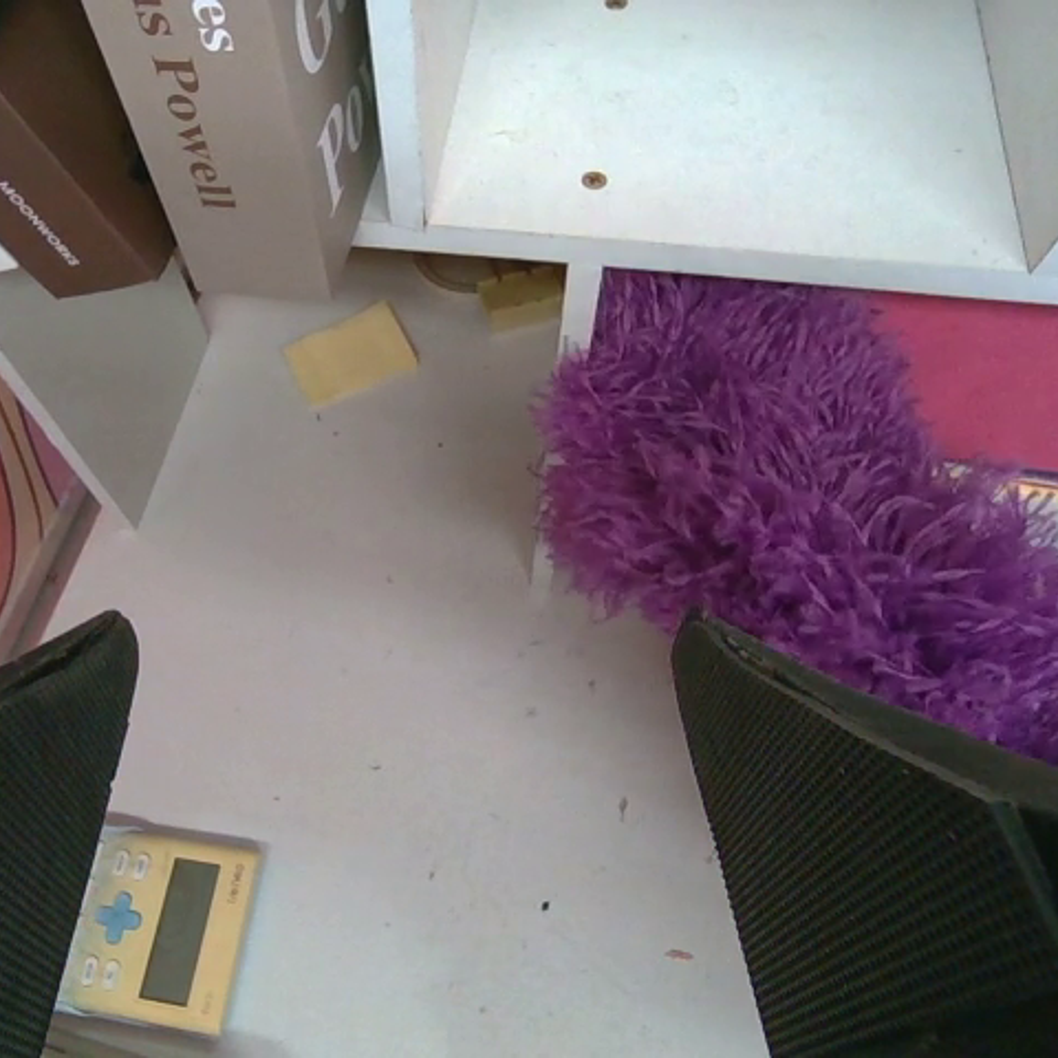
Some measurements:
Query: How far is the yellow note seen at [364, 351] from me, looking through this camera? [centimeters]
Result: 55.9 cm
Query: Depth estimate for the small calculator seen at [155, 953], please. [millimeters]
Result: 386 mm
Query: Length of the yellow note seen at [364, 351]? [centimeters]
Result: 7.4 cm
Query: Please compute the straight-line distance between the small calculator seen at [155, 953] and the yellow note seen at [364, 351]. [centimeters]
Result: 36.1 cm
